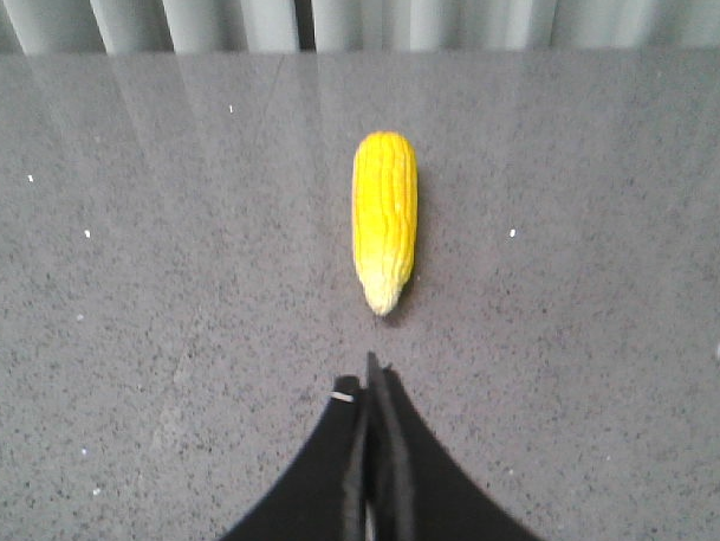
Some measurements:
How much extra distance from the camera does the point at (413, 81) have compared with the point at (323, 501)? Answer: 55.9 cm
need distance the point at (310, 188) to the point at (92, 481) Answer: 27.6 cm
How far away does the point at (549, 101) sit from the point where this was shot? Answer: 58.9 cm
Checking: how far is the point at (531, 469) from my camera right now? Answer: 31.4 cm
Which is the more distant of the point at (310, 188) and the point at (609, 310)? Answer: the point at (310, 188)
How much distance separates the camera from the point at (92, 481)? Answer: 31.8 cm
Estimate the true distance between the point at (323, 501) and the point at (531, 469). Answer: 27.2 cm
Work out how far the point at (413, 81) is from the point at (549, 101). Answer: 14.4 cm
